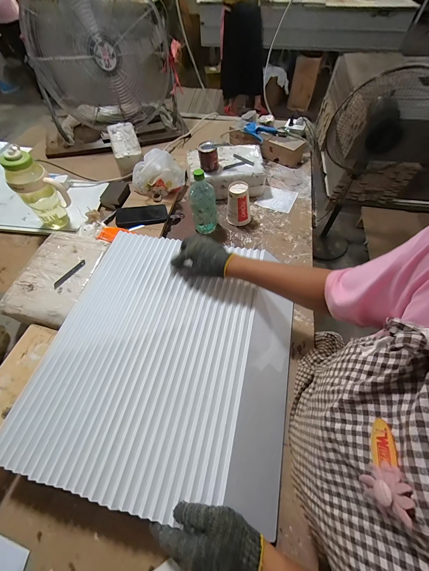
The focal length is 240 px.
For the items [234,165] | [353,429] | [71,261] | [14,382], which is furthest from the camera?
[234,165]

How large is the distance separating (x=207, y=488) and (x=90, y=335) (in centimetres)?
37.1

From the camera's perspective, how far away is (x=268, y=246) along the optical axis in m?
0.749

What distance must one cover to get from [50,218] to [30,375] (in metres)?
0.504

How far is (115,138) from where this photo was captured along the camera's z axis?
0.947 m

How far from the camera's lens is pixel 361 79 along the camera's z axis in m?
1.805

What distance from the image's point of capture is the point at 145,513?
1.204 ft

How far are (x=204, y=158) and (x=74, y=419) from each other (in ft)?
2.597

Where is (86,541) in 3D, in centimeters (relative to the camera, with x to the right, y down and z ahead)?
(-23.1, 46.4, 42.7)

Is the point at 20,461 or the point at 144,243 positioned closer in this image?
the point at 20,461

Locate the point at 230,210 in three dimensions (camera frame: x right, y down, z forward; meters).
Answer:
(0.052, -0.244, 0.770)

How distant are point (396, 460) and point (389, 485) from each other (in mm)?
18

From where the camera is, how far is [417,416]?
6.74 inches

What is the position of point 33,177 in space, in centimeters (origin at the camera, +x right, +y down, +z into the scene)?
(-52.0, -31.2, 68.0)

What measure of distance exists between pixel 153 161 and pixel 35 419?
758 millimetres

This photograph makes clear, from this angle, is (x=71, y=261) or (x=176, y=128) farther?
(x=176, y=128)

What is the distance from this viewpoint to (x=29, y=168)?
26.08 inches

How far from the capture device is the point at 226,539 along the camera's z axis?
31.8cm

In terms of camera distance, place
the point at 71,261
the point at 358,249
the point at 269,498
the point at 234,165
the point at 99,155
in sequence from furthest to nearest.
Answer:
the point at 358,249
the point at 99,155
the point at 234,165
the point at 71,261
the point at 269,498

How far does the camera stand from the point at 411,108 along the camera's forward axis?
134.1 cm

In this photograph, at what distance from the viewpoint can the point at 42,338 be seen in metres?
0.556

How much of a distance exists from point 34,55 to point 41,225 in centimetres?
62.5
